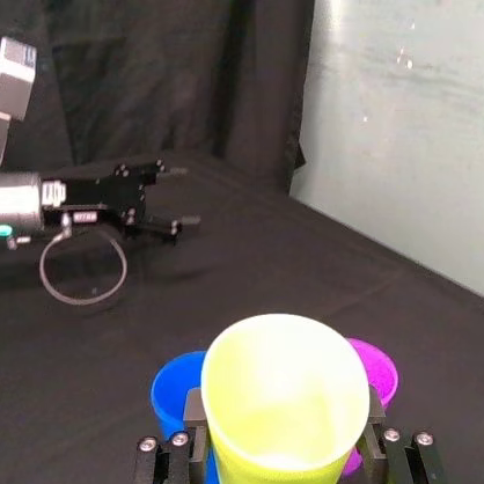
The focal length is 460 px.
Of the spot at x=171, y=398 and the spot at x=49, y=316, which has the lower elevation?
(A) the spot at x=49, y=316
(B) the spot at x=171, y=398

A

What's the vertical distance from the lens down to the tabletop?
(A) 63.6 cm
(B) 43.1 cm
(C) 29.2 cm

C

